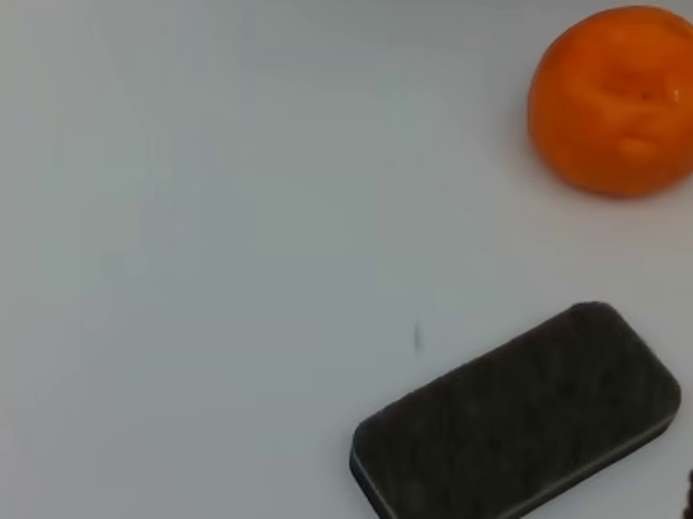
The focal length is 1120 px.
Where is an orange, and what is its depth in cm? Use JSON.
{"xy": [630, 95], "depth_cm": 42.2}
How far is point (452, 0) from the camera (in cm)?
51.5
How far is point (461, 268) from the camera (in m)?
0.434
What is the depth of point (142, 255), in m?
0.436
